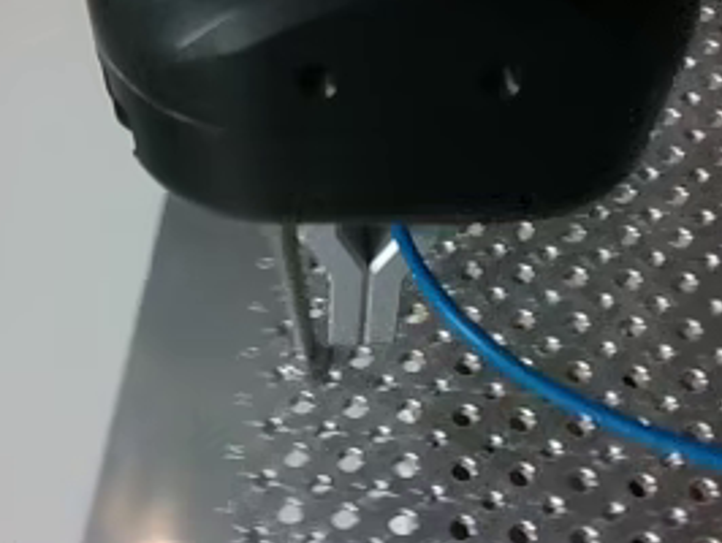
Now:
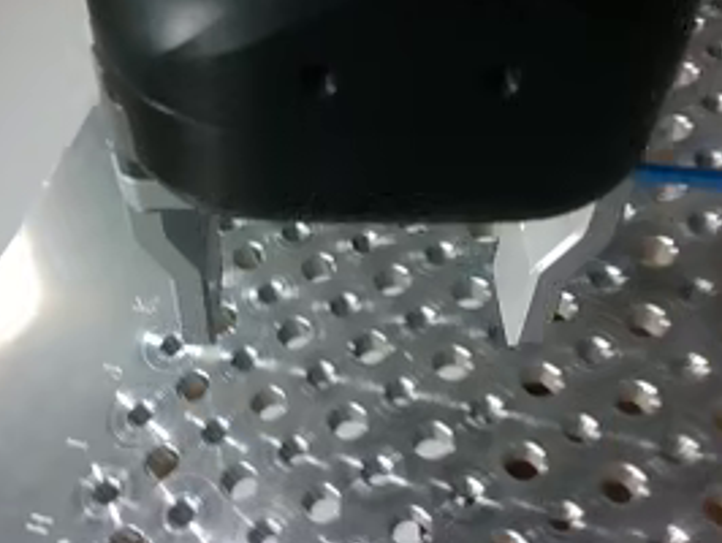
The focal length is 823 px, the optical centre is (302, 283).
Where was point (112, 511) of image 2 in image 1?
out of view
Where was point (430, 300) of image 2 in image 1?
[436, 536]
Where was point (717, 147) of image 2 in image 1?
[612, 389]
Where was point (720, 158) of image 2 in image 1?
[615, 399]
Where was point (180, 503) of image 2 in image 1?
out of view
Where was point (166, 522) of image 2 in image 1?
out of view
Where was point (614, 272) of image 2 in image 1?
[559, 501]
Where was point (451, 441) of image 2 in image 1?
out of view
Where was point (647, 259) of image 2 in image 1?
[579, 488]
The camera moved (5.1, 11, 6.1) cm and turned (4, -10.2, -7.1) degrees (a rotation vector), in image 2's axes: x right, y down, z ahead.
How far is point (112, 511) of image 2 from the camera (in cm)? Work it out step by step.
Same point in image 1: out of view, so can't triangulate
Depth ≈ 19.1 cm
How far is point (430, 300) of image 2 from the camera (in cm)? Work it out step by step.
Same point in image 1: (436, 536)
Lens distortion: small
Corrected for the turn = (436, 536) rotated by (-4, 10.2, 7.1) degrees = (559, 638)
Parallax in y = 638 - 300 = 338 px
Pixels from centre = 638 - 283 = 355 px
Depth = (focal length * move down - pixels from centre * move ahead) / parallax = (823 * 11 - 355 * 6.1) / 338 = (9053 - 2165.5) / 338 = 6887.5 / 338 = 20.4 cm
